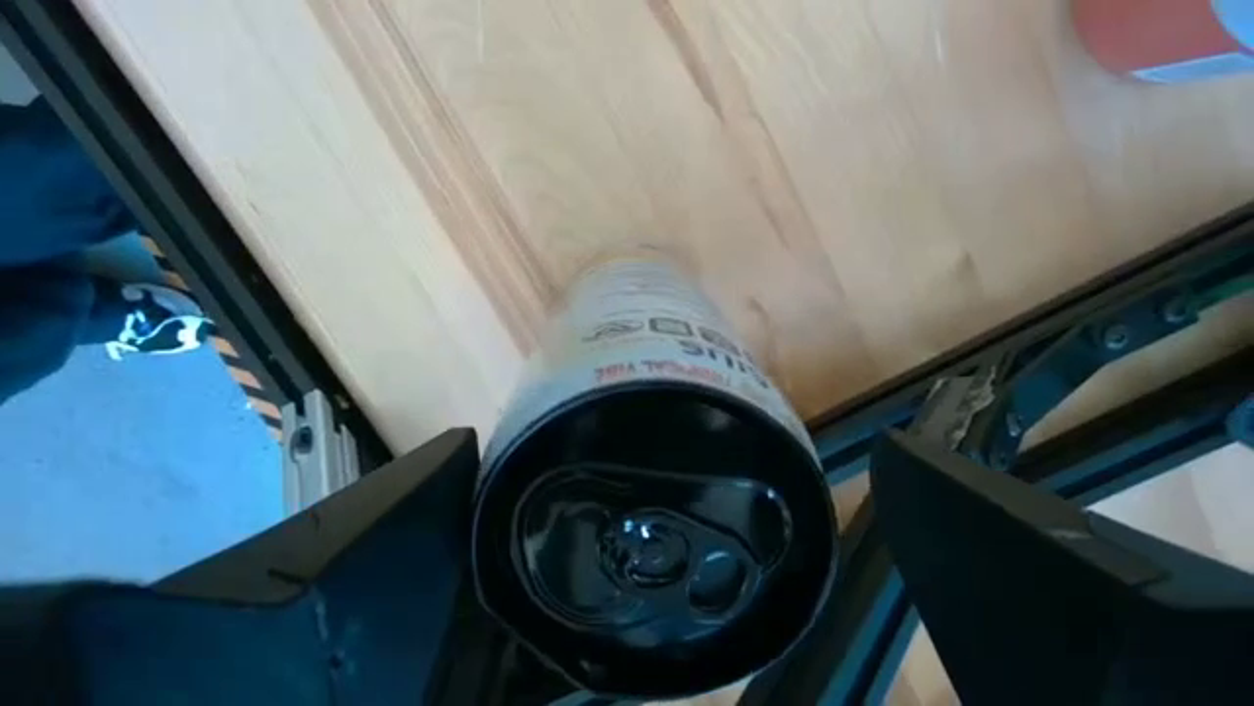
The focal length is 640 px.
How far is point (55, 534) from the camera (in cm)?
127.9
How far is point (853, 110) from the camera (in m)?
0.224
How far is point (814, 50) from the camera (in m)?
0.218
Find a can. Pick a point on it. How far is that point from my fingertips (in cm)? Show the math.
Where the fingertips would meet: at (689, 464), depth ≈ 10.9 cm
Can: at (655, 555), depth ≈ 9.3 cm
Ahead = object depth - fingertip depth = 9.3 - 10.9 = -1.6 cm
Right of the fingertips ≈ -0.6 cm
Down from the fingertips ≈ 1.1 cm
Total distance = √(ahead² + right² + down²) = √((-1.6)² + (-0.6)² + 1.1²) = 2.0 cm
